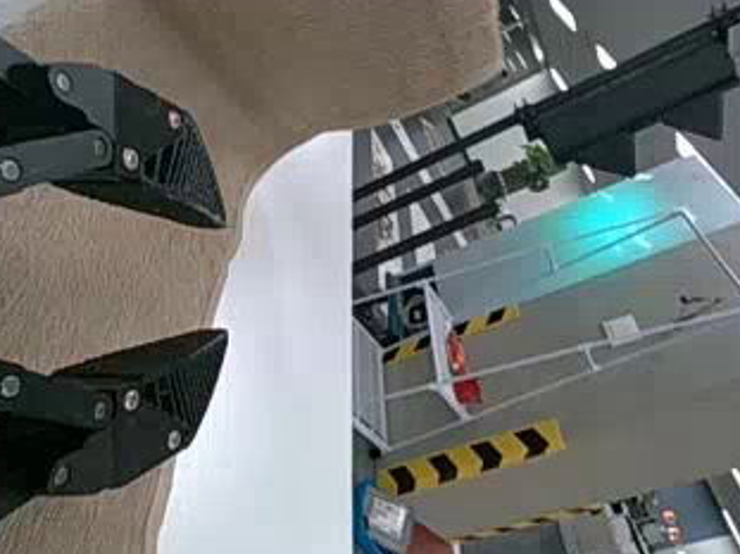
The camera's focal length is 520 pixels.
measured depth of point [443, 257]:
9.4 feet
depth reading for point [343, 412]:
1.4 feet
sensor-to-point [462, 452] distance:
6.8 feet
point [436, 343] compared to point [655, 32], nearer:
point [436, 343]
depth of point [712, 414]:
6.1 feet
point [572, 293] z distance from camera:
7.5 feet
